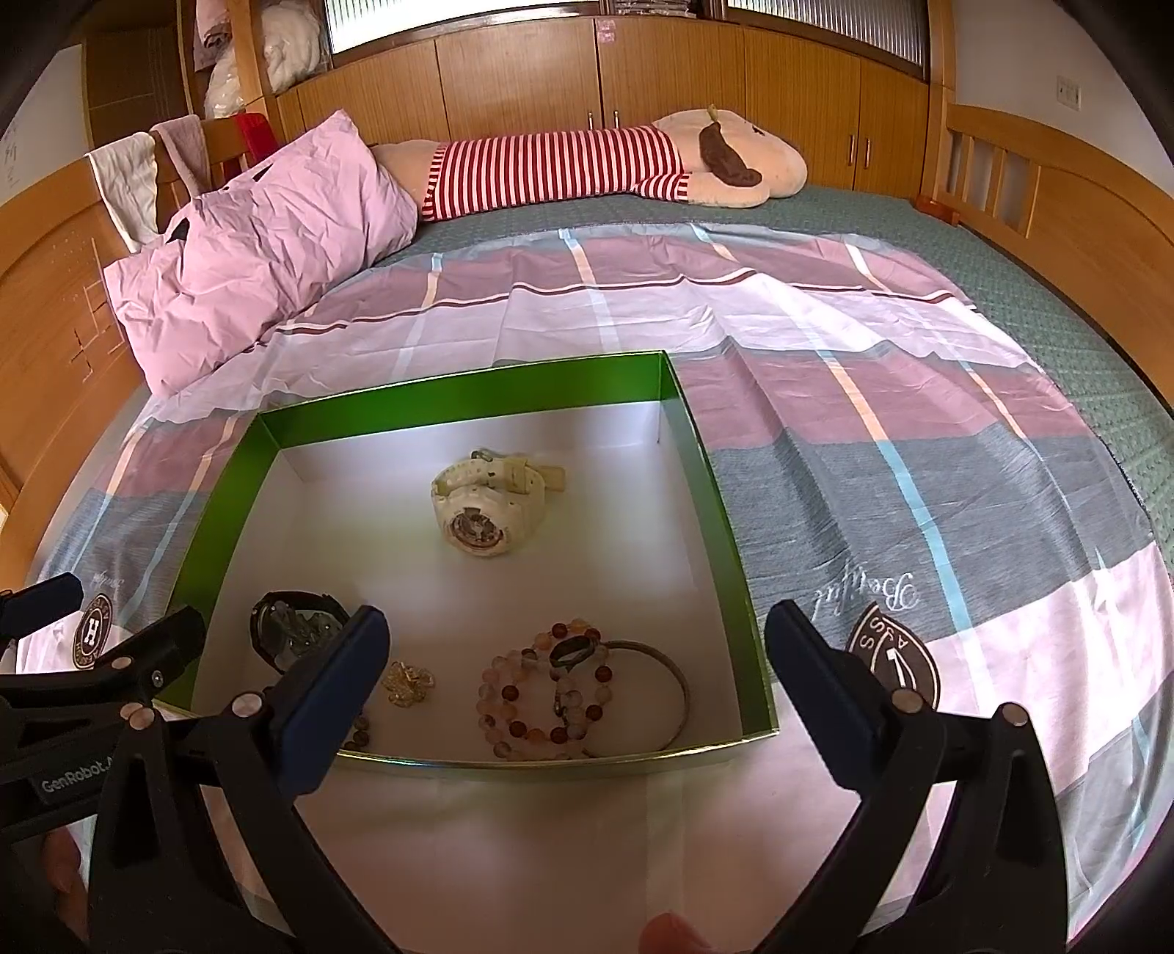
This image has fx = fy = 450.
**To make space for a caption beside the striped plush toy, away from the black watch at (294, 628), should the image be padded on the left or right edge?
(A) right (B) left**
A

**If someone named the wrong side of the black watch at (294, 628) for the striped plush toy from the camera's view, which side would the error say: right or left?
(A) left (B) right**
A

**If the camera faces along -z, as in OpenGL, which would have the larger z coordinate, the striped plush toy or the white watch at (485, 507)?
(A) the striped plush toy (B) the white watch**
B

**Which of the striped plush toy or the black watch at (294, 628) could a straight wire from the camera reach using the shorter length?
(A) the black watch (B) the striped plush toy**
A

